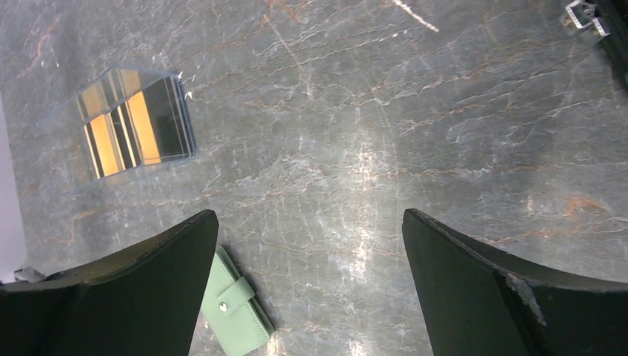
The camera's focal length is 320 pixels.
In this image, the depth of the surface at (586, 150) is roughly 18 centimeters.
Measured from the camera, the surface at (381, 53) is 22 centimeters away.
Straight-line distance, the surface at (241, 204) to the surface at (381, 53): 19 centimeters.
In the real scene, the surface at (449, 57) and the surface at (503, 118) are separated by 5 centimeters, point to point.
The photo places the surface at (205, 79) at a depth of 31 centimeters.
Seen from the camera, the surface at (241, 204) lies further off than the surface at (449, 57) by about 11 centimeters.
The photo places the surface at (131, 341) at a depth of 8 centimeters.
From the lens, the surface at (503, 118) is about 19 centimeters away.
